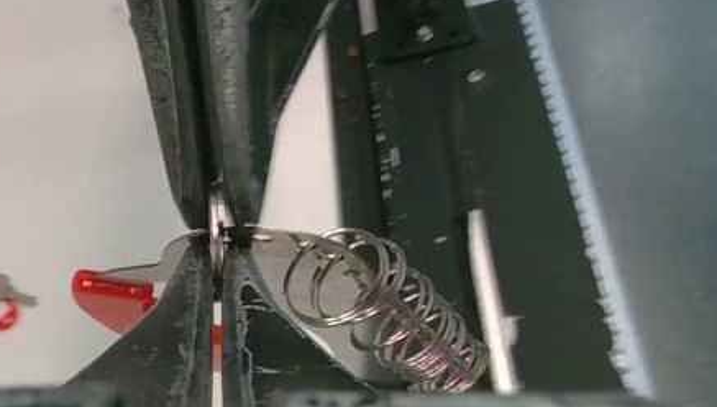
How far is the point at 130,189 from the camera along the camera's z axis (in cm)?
54.2

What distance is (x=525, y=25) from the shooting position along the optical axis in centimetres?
54.7

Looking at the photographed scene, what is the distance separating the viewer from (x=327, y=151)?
53.2 cm

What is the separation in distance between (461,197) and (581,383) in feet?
0.441

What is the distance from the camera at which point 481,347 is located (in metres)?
0.443

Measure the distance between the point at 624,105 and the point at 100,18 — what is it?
450mm

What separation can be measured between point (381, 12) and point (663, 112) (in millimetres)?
212

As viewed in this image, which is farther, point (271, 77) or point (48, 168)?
point (48, 168)

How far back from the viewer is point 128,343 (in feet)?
0.295

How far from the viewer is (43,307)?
50.4 cm

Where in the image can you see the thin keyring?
[219, 238]

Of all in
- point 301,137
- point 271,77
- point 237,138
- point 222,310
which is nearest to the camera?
point 222,310

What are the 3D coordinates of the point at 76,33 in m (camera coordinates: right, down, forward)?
(-0.268, -0.163, 0.633)

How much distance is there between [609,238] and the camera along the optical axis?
0.465 m

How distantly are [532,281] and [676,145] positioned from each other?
129 millimetres

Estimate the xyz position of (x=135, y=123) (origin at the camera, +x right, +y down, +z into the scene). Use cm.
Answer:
(-18.8, -6.7, 57.2)

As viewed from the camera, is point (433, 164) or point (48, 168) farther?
point (48, 168)

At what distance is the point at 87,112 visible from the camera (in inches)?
23.07
